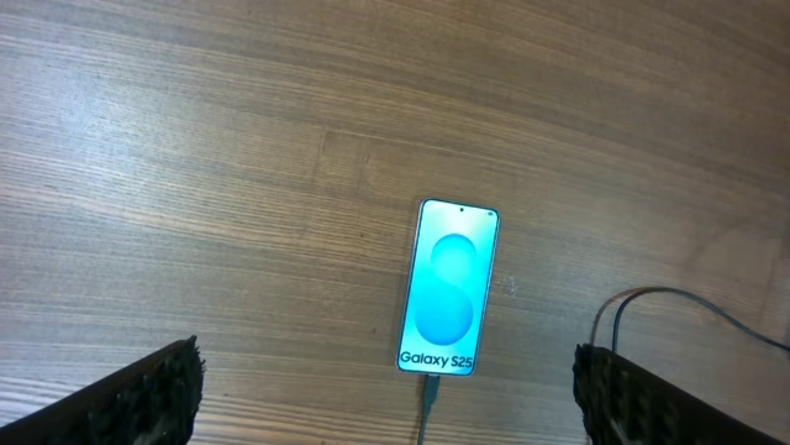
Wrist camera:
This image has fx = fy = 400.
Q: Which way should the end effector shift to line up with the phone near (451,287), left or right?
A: right
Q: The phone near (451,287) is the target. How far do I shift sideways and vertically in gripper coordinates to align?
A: right: 0.047 m, down: 0.126 m
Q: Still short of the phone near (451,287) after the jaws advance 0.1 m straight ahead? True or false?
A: true
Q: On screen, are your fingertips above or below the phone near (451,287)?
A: below
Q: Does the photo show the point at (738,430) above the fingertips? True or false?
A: false
